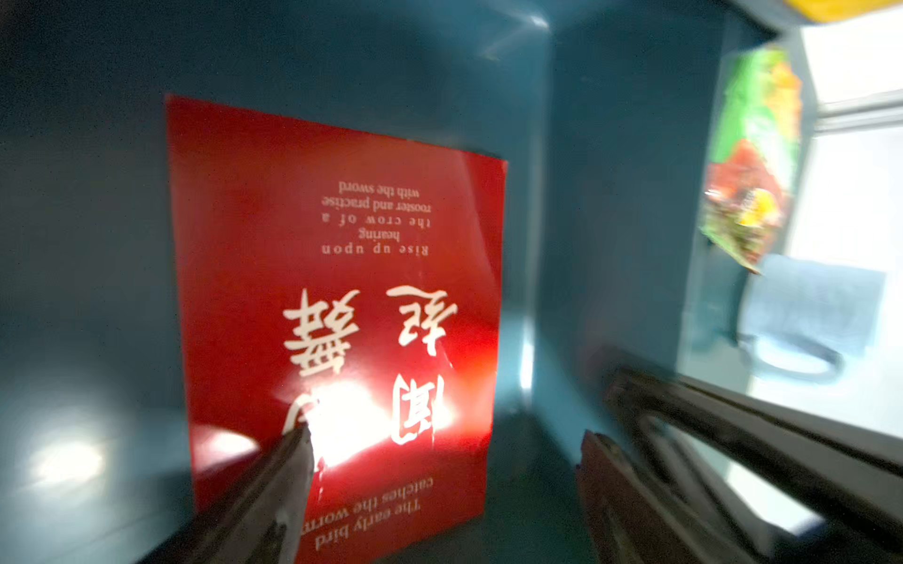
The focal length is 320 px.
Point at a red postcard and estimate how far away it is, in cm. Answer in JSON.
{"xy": [340, 230], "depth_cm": 9.3}
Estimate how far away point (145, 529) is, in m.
0.081
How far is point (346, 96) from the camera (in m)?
0.091
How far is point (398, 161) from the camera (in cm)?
10.0
